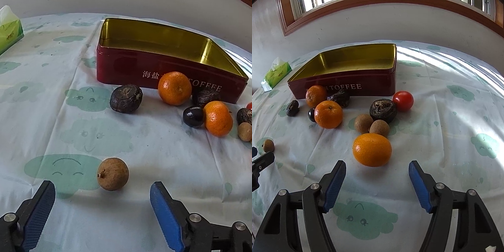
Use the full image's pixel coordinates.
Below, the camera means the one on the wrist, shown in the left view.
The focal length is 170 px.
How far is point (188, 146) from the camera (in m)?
0.158
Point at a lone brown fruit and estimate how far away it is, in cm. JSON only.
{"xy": [112, 173], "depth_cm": 11.8}
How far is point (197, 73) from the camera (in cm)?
18.2
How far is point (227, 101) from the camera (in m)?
0.208
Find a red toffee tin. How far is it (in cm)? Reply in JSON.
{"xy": [123, 70], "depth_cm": 19.5}
